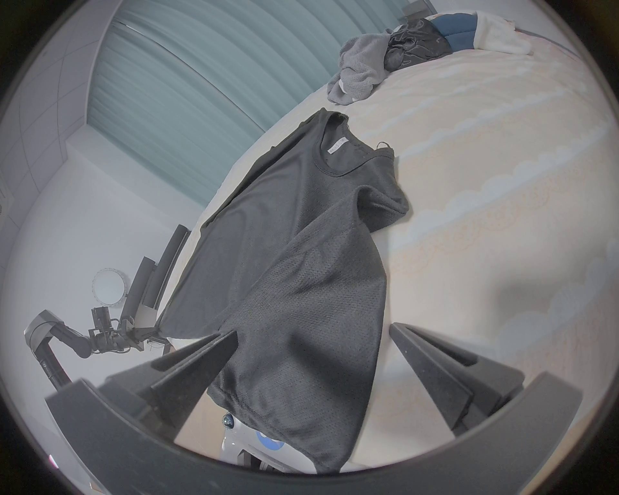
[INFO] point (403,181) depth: 117 mm
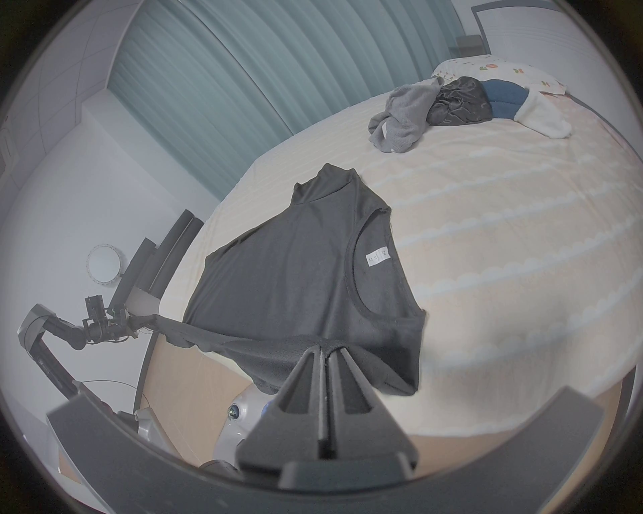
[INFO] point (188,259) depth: 770 mm
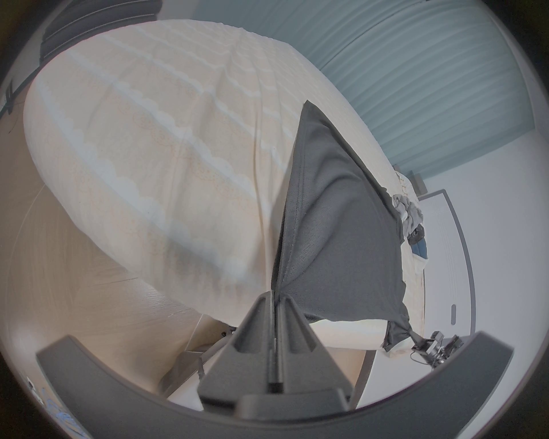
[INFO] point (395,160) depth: 1379 mm
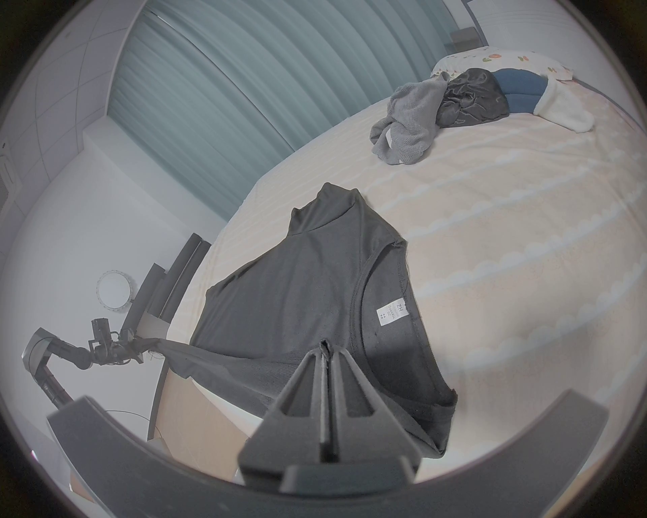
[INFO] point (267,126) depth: 1345 mm
